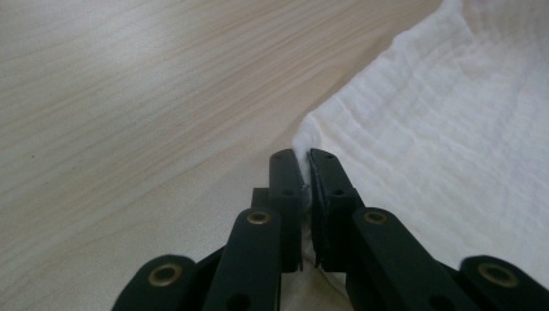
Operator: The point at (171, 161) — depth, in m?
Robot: ~0.115 m
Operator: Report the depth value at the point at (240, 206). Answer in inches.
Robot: ~4.3 in
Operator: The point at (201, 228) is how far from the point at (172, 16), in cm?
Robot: ~12.6 cm
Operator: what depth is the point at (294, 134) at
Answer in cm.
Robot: ~11.8 cm
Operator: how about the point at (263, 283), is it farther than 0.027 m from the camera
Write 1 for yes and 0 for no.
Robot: 1
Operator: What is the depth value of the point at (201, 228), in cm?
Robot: ~10.2 cm
